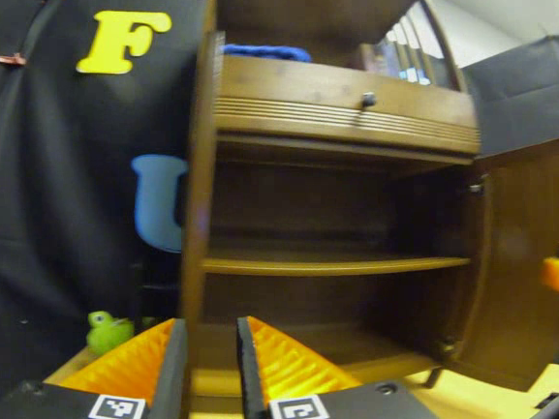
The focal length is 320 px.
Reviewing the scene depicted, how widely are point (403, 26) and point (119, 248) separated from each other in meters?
1.15

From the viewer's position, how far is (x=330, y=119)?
0.49 m

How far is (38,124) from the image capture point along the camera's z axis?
686mm

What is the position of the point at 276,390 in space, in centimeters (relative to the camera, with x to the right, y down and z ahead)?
(0.3, 6.4, 8.2)

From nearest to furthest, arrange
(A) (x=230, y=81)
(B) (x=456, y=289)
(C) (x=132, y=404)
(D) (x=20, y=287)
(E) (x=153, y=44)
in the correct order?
(C) (x=132, y=404) → (A) (x=230, y=81) → (B) (x=456, y=289) → (D) (x=20, y=287) → (E) (x=153, y=44)

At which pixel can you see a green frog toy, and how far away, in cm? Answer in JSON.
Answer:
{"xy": [108, 331], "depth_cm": 47.6}

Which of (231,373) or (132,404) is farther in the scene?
(231,373)

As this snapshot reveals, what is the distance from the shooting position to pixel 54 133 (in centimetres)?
71.1

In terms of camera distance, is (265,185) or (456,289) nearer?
(456,289)

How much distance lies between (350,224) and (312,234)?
11.5cm

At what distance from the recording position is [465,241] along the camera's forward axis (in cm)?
55.3

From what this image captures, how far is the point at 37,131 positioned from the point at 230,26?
0.73m

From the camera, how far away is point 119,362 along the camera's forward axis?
0.09 meters

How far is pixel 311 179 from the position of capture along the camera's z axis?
843 mm

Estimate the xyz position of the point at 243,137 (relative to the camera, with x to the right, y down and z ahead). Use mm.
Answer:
(-54, -126, 468)

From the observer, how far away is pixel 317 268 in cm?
48.8

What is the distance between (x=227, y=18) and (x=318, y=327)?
1.11 meters

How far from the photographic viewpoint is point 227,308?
841 millimetres
